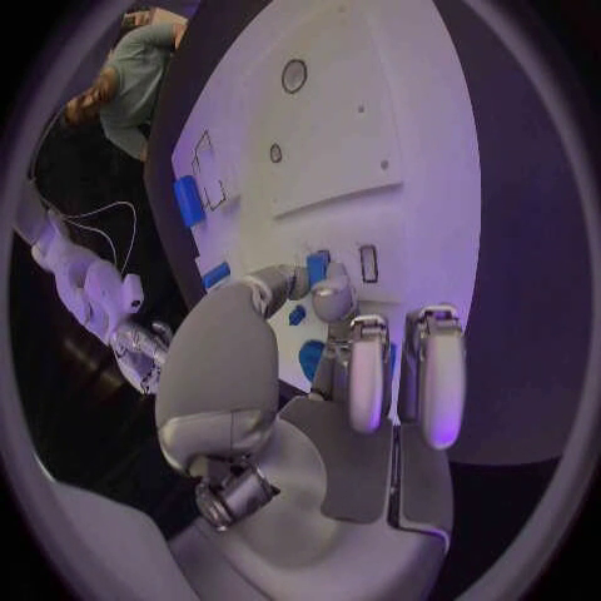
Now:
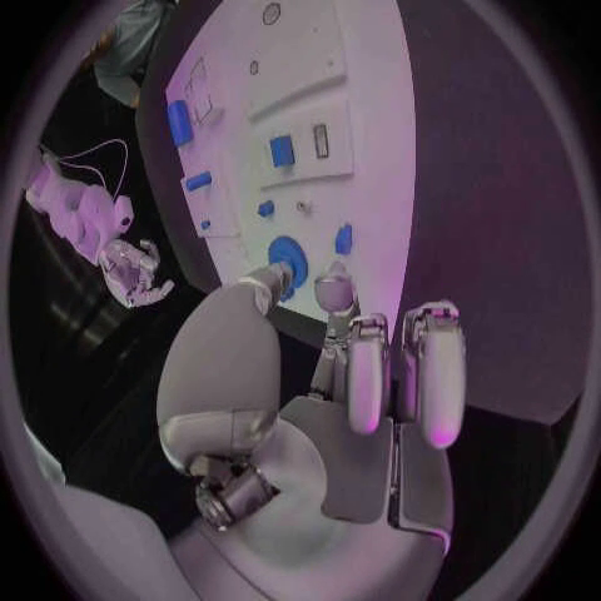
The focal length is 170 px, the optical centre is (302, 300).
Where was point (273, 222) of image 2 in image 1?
[305, 328]
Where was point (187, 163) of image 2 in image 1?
[201, 244]
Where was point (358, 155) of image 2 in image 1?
[411, 282]
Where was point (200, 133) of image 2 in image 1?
[213, 219]
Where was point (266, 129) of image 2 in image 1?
[296, 233]
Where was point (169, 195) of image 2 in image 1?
[183, 268]
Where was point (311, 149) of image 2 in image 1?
[355, 270]
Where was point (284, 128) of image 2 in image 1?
[321, 238]
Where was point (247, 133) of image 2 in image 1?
[271, 233]
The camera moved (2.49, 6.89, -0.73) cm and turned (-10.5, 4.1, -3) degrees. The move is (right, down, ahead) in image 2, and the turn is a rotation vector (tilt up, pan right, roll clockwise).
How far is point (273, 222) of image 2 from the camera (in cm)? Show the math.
In image 1: (305, 328)
Lens distortion: too large to triangulate
Estimated depth ≈ 20.4 cm
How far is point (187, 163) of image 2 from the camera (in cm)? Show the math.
In image 1: (201, 244)
Lens distortion: too large to triangulate
Estimated depth ≈ 22.1 cm
